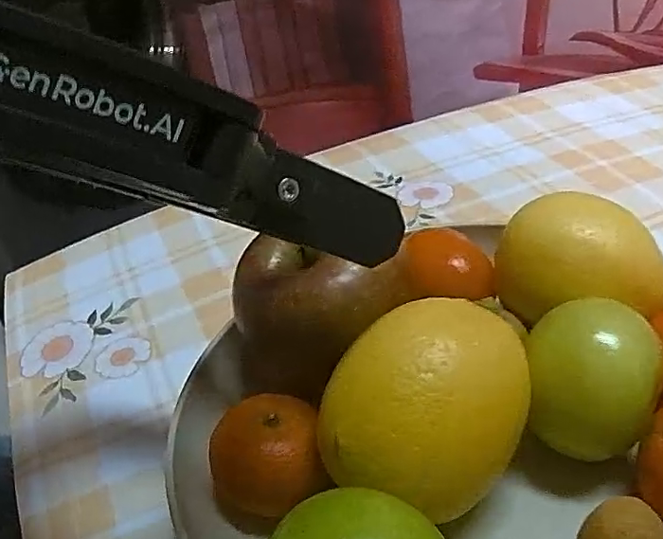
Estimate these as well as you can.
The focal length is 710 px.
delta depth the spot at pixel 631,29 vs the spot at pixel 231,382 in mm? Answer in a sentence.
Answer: The gap is 332mm.
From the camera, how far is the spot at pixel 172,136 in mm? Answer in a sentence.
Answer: I'd say 108mm.
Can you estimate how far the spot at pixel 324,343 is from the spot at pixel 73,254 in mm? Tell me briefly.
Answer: Best guess: 220mm.
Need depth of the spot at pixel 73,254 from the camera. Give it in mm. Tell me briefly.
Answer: 372mm or so.
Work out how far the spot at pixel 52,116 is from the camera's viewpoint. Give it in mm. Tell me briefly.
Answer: About 96mm from the camera.
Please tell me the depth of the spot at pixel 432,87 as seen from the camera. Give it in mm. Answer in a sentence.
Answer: It's roughly 636mm from the lens.
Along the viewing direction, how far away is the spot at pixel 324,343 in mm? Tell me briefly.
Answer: Roughly 205mm.
